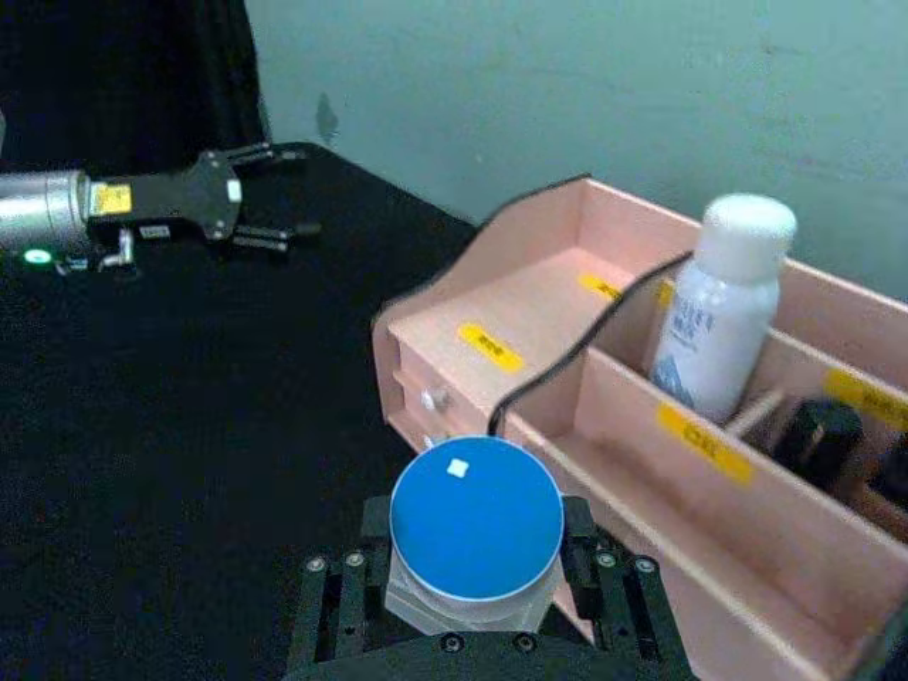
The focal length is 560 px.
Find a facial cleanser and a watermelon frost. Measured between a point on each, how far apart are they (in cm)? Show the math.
Facial cleanser: at (724, 304), depth: about 23.9 cm
Watermelon frost: at (475, 527), depth: about 14.6 cm
Gap in the image plane: about 12.8 cm
Depth gap = 23.9 - 14.6 = 9.3 cm
Straight-line distance = sqrt(gap in the image plane^2 + depth gap^2) = sqrt(12.8^2 + 9.3^2) = 15.8 cm
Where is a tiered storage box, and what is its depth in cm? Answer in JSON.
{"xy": [525, 304], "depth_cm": 37.0}
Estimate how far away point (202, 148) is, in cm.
94.9
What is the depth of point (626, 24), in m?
0.411
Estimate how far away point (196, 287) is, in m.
0.548
